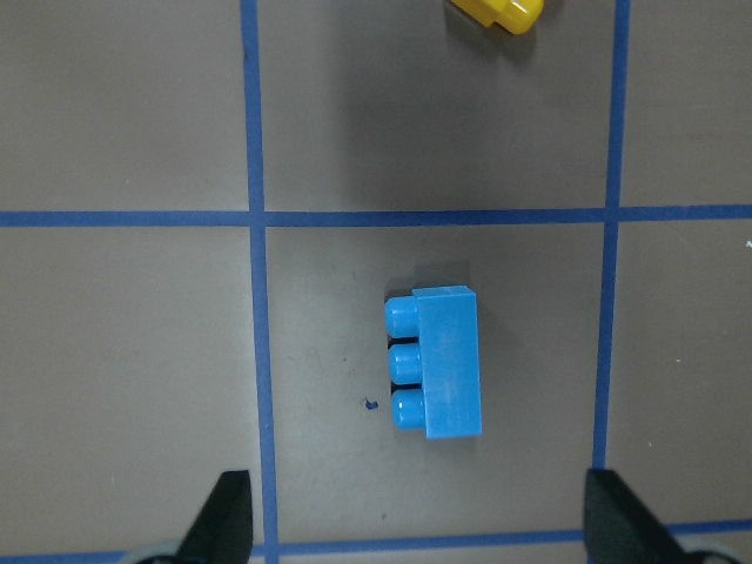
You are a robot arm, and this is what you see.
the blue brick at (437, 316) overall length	0.10 m
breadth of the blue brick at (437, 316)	0.06 m
